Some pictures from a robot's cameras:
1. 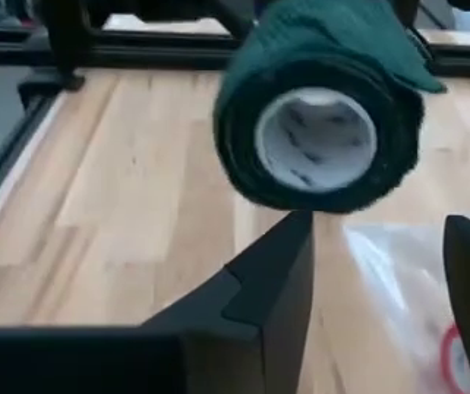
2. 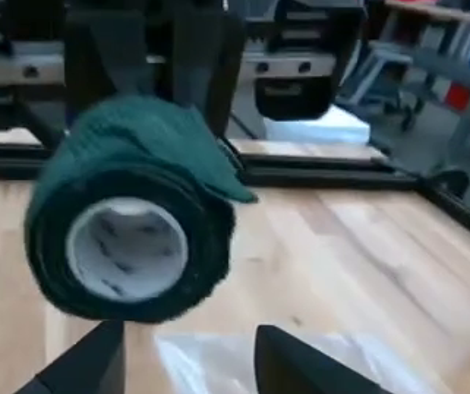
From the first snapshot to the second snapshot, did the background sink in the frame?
Yes.
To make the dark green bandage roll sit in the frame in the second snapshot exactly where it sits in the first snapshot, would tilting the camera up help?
No.
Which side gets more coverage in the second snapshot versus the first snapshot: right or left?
Right.
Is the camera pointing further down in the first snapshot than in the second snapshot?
Yes.
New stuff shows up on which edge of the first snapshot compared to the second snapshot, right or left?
Left.
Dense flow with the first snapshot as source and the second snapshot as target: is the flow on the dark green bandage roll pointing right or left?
Left.
